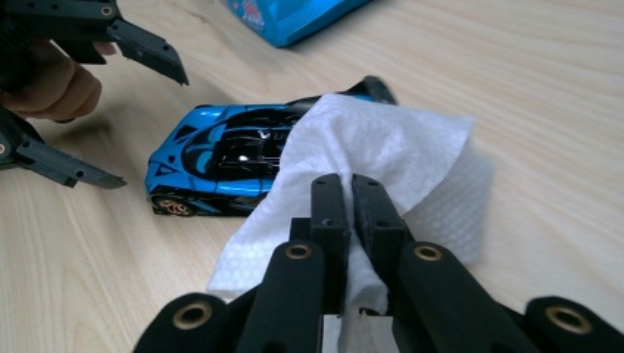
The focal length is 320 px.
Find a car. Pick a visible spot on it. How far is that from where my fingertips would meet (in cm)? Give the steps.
Where the fingertips would meet: at (337, 195), depth: about 11.2 cm
Car: at (214, 165), depth: about 16.7 cm
Ahead = object depth - fingertip depth = 16.7 - 11.2 = 5.5 cm
Right of the fingertips: about -6.0 cm
Down from the fingertips: about -1.2 cm
Distance = sqrt(ahead^2 + right^2 + down^2) = sqrt(5.5^2 + (-6.0)^2 + (-1.2)^2) = 8.2 cm
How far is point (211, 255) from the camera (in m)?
0.17
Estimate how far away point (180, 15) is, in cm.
34.4
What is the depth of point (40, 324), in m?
0.17
